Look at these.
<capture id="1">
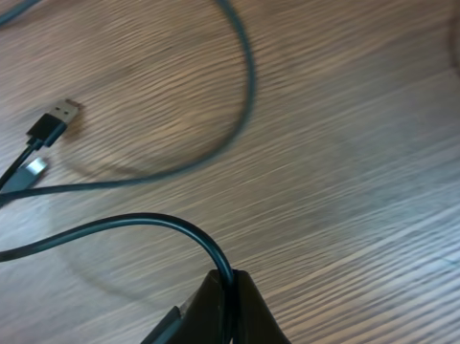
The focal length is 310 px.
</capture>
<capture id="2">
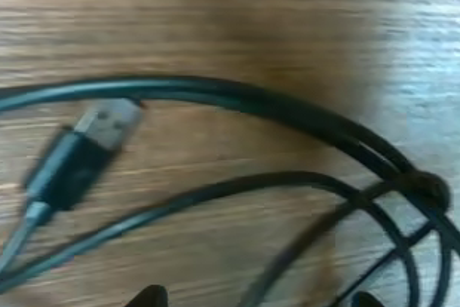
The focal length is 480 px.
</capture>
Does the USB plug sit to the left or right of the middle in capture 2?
left
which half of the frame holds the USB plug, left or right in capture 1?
left
